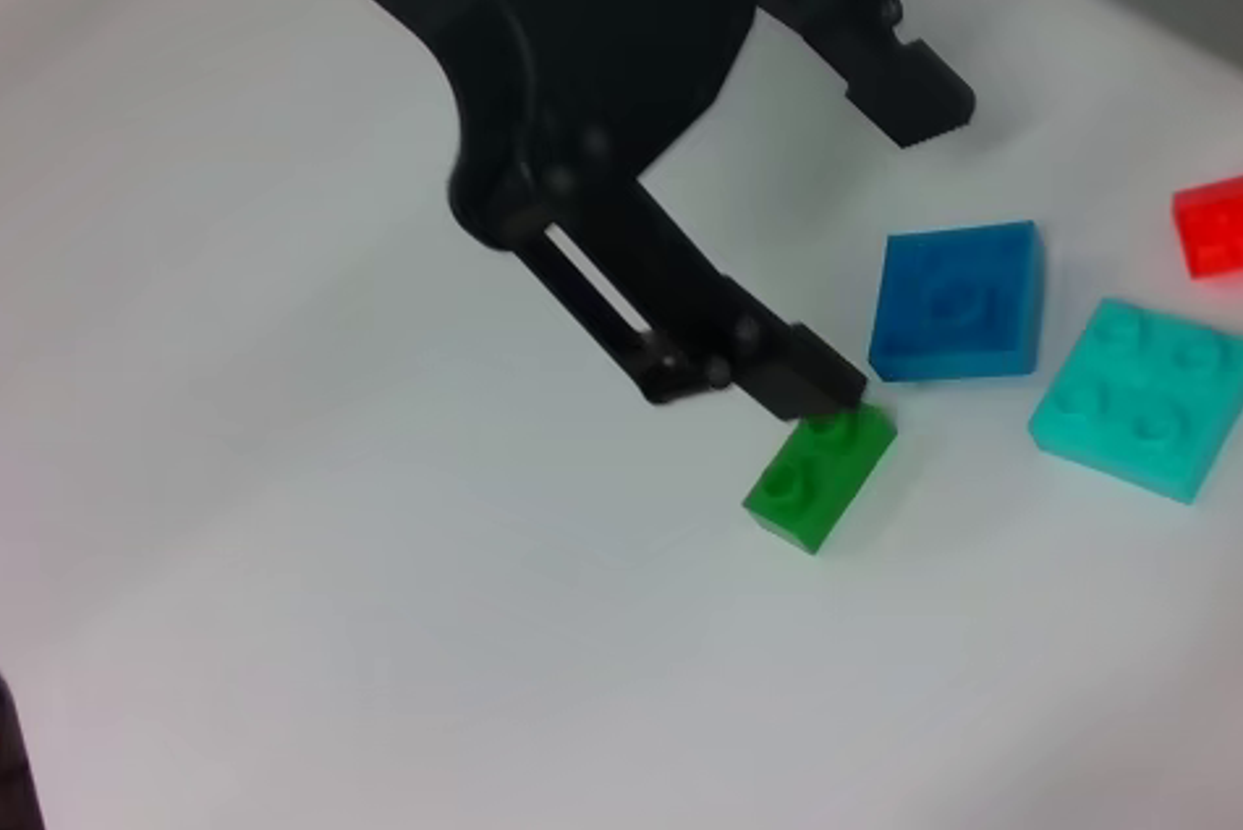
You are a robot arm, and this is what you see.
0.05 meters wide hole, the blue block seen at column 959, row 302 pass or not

Yes.

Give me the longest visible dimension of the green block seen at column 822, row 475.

Approximately 0.032 meters.

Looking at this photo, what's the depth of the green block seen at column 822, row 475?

It's about 0.316 meters away.

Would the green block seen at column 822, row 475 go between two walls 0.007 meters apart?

No.

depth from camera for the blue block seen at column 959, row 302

Close to 0.322 meters.

